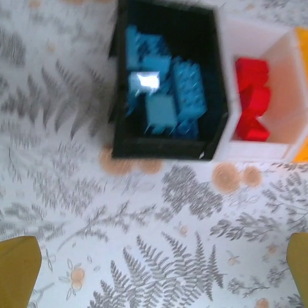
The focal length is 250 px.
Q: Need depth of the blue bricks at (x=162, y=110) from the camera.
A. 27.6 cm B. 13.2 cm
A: A.
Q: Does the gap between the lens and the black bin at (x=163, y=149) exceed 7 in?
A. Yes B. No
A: A.
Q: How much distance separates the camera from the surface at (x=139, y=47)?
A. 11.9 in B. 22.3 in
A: A.
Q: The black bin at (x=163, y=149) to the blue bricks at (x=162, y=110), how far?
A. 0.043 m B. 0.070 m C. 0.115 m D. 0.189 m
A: A.
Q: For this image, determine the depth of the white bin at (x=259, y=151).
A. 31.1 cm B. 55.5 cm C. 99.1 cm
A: A.
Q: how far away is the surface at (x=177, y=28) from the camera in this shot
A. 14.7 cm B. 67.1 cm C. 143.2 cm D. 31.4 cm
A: D.
